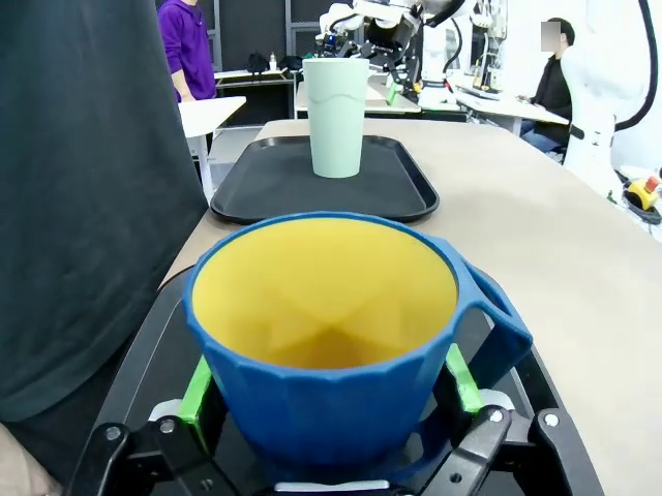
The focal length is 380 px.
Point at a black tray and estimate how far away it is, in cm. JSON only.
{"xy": [272, 181], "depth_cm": 49.2}
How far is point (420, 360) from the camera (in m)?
0.08
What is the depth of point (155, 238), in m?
0.32
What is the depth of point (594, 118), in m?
0.68
